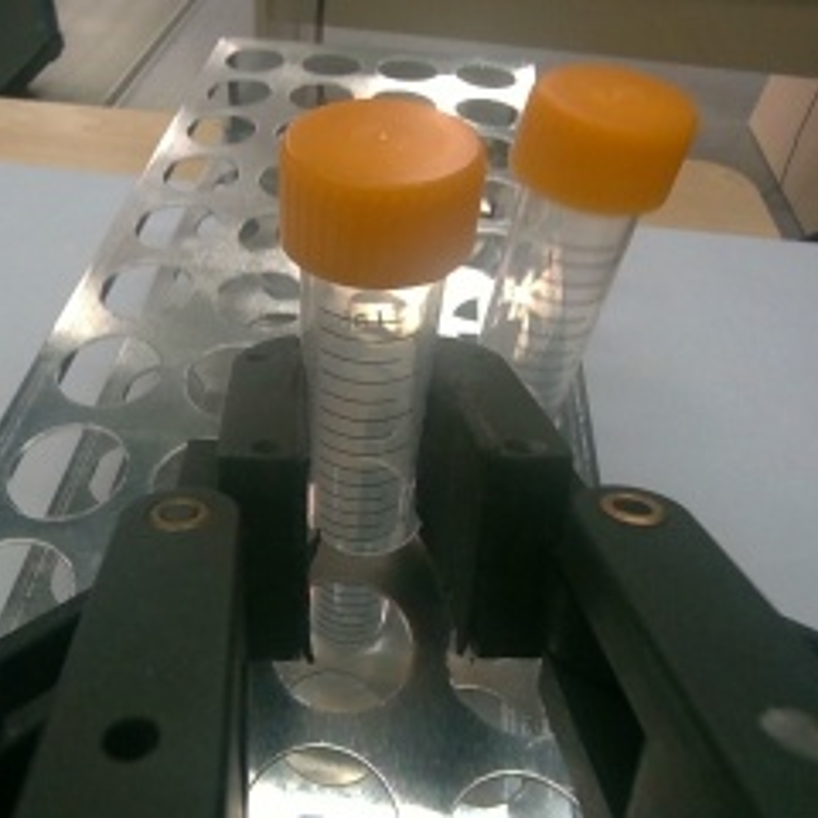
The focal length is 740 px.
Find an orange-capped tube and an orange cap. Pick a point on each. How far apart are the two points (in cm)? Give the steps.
Orange-capped tube: pixel (397, 195), depth ~ 6.4 cm
Orange cap: pixel (608, 120), depth ~ 8.8 cm
Offset in the image plane ~ 3.2 cm
Depth offset = 8.8 - 6.4 = 2.4 cm
Distance = sqrt(offset in the image plane**2 + depth offset**2) = sqrt(3.2**2 + 2.4**2) = 4.0 cm
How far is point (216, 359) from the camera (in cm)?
12.6
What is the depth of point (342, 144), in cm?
6.9
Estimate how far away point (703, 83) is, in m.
2.049
